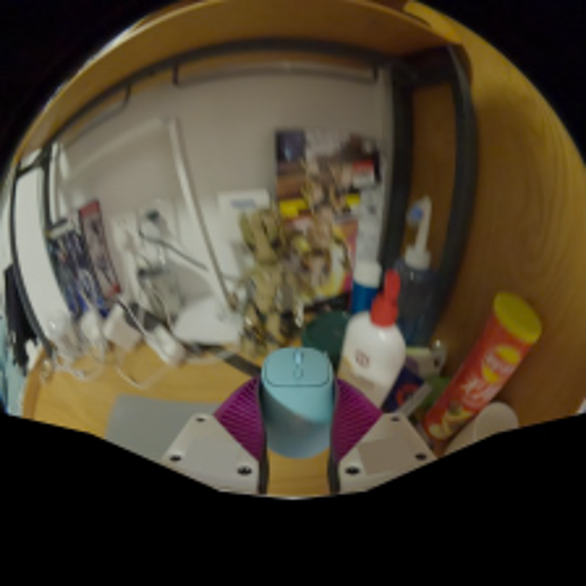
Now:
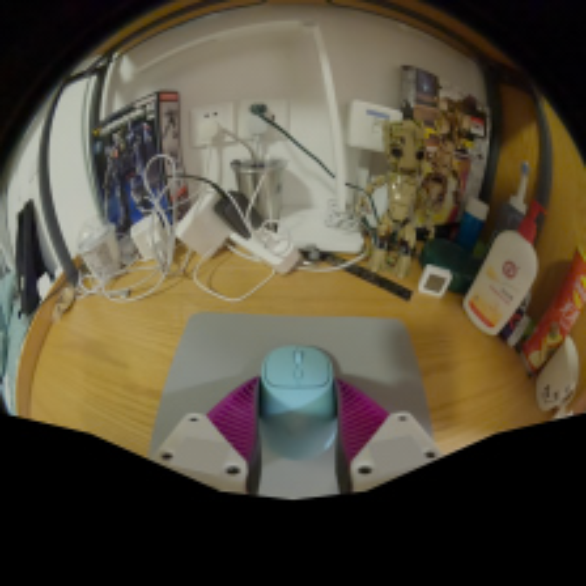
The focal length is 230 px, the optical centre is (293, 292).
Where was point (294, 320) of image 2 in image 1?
[174, 404]
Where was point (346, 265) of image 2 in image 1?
[226, 356]
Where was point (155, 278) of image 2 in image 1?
[99, 364]
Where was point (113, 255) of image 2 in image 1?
[73, 341]
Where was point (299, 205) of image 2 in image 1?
[202, 294]
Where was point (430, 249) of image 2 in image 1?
[306, 331]
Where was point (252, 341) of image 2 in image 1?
[147, 417]
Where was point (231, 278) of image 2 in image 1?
[142, 368]
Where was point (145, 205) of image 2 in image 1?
[89, 301]
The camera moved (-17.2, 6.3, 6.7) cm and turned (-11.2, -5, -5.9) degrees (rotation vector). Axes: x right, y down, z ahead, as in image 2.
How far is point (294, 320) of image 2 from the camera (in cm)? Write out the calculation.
Match in image 1: (174, 404)
Lens distortion: too large to triangulate
Depth ≈ 26.1 cm
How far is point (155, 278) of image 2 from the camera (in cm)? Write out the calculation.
Match in image 1: (99, 364)
Lens distortion: too large to triangulate
Depth ≈ 31.6 cm
